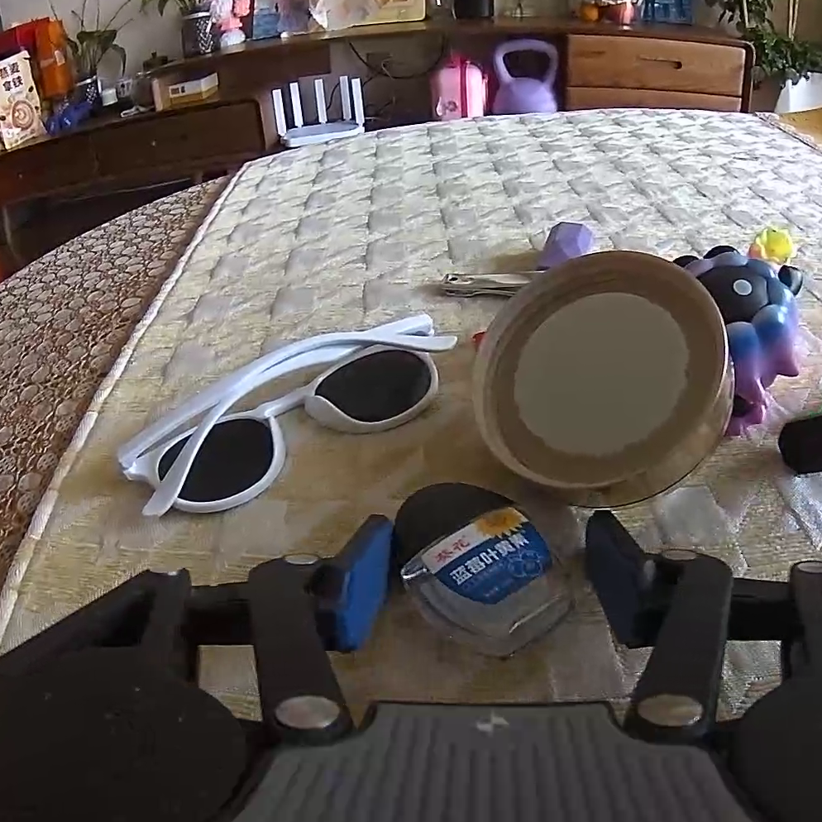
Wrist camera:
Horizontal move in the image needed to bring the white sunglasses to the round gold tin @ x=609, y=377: right.
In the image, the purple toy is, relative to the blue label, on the right.
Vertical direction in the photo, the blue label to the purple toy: up.
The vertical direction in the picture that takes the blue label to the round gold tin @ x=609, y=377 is up.
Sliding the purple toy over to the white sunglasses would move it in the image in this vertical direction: down.
